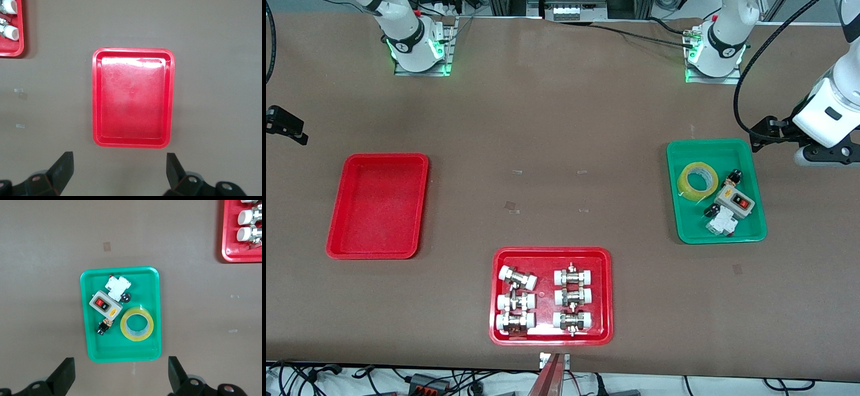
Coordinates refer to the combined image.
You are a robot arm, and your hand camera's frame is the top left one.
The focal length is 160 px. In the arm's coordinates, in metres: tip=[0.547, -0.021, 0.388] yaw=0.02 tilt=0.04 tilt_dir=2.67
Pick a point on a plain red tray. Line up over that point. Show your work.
Plain red tray: pixel (133, 102)
Where the gripper would land: (131, 104)
Offset right in the picture ≈ 0.007 m
Offset up in the picture ≈ 0.007 m
Picture right, in the arm's axes = (cos(yaw), sin(yaw)) = (cos(0.02), sin(0.02)) = (1.000, 0.020)
Picture up, in the arm's axes = (-sin(yaw), cos(yaw)) = (-0.020, 1.000)
Move = offset right · picture right + offset up · picture up = 0.007 · (1.000, 0.020) + 0.007 · (-0.020, 1.000) = (0.007, 0.007) m
New position = tip + move = (0.547, -0.021) + (0.007, 0.007) = (0.554, -0.014) m
Distance to move = √(0.007² + 0.007²) = 0.010 m
Lined up before the move (within 0.02 m)? 0.010 < 0.02, so yes
